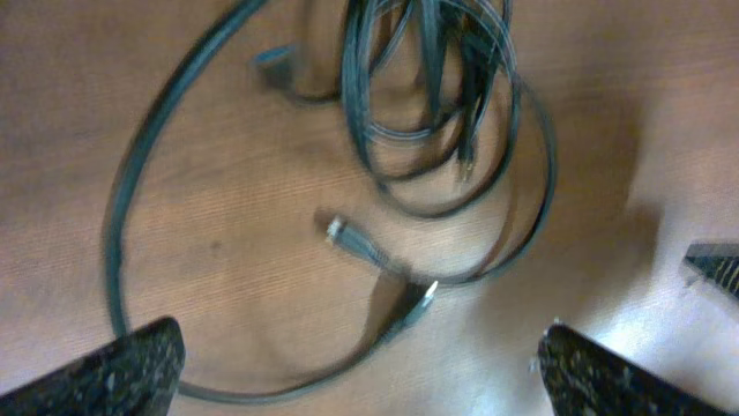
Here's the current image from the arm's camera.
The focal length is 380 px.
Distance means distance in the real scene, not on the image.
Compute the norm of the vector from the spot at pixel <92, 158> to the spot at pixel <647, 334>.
16.4 inches
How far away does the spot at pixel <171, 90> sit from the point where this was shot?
8.2 inches
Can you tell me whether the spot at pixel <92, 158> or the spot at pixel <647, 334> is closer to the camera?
the spot at pixel <92, 158>
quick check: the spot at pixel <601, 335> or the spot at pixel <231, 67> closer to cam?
the spot at pixel <231, 67>
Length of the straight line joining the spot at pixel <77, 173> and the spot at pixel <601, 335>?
14.7 inches
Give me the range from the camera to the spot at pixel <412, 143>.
9.7 inches
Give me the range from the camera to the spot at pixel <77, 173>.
7.8 inches
